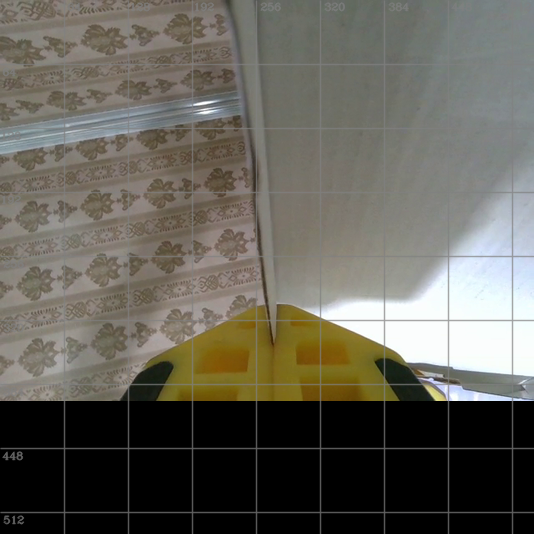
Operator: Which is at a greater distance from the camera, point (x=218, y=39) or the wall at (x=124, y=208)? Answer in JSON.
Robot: {"answer": "wall at (x=124, y=208)"}
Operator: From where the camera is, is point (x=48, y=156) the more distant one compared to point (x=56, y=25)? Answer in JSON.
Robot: {"answer": true}
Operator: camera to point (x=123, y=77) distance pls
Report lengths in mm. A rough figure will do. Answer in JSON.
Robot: {"answer_mm": 630}
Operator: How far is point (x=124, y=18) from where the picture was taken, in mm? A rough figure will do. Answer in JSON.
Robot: {"answer_mm": 504}
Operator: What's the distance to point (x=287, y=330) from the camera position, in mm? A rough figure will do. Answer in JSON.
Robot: {"answer_mm": 78}
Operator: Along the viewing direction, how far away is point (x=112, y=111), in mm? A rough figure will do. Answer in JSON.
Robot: {"answer_mm": 719}
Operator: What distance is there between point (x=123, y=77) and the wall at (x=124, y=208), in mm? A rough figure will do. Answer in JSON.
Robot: {"answer_mm": 270}
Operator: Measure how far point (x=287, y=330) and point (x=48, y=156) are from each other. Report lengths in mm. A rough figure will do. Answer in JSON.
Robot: {"answer_mm": 825}
